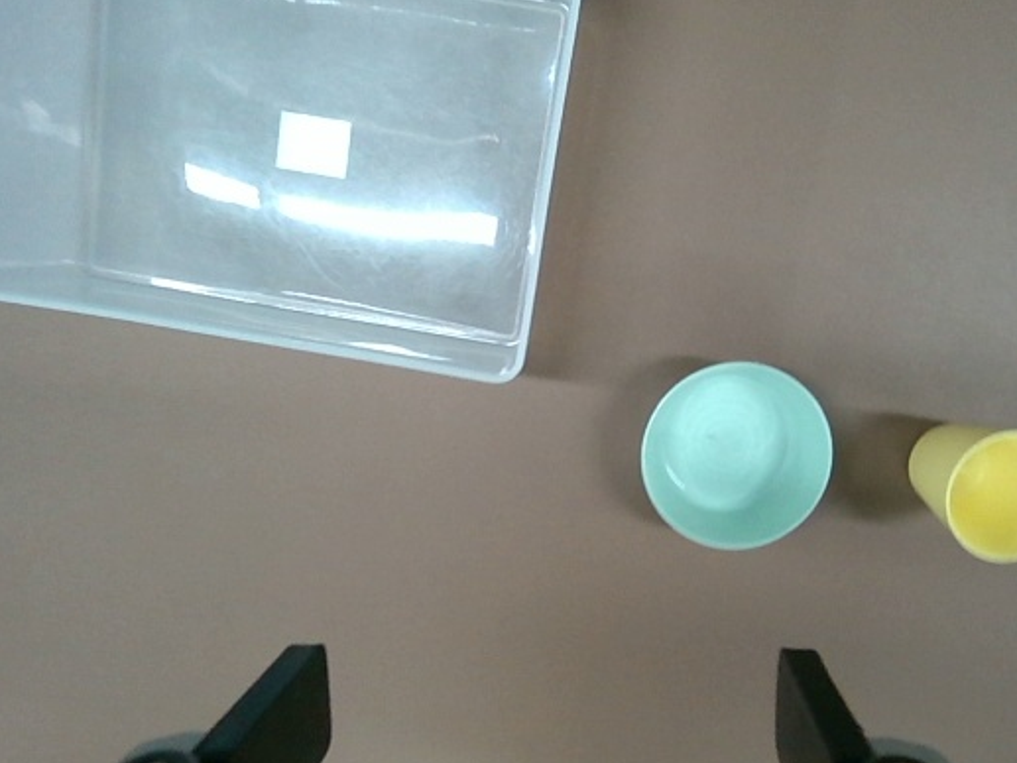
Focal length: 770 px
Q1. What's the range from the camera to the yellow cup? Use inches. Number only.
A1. 19.4

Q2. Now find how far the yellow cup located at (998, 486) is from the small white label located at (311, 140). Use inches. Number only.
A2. 19.5

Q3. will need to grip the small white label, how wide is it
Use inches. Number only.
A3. 1.8

